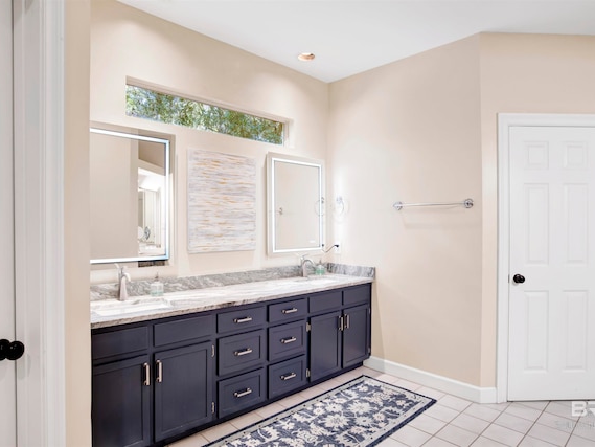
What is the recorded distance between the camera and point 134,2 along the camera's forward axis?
2.50 meters

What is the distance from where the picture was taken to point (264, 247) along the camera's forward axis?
3363 millimetres

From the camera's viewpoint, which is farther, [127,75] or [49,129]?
[127,75]

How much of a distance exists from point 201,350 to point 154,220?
3.10 feet

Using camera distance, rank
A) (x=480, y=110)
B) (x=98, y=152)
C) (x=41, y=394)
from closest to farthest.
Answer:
(x=41, y=394) → (x=98, y=152) → (x=480, y=110)

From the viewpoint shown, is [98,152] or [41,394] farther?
[98,152]

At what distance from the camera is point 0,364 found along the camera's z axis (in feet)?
4.16

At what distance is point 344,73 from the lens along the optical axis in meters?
3.66

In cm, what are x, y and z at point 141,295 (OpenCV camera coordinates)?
(-102, 47, 255)

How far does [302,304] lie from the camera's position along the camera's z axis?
2904 millimetres

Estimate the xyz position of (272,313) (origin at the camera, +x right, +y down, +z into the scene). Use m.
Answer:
(-0.17, 0.63, 2.70)

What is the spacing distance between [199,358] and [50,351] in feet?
3.62

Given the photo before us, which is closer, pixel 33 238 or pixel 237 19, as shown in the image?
pixel 33 238

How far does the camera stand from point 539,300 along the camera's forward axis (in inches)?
112

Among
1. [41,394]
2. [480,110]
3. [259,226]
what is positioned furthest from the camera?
[259,226]

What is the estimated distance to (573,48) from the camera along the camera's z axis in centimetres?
280

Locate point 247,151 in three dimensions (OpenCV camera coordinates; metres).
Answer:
(-0.42, -0.61, 3.24)

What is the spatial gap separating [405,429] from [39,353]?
2142 mm

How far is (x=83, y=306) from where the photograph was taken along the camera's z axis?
1.43 m

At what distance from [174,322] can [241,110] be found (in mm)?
1845

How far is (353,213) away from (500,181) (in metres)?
1.31

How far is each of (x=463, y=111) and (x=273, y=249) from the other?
6.27ft

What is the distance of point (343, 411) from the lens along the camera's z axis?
267 cm
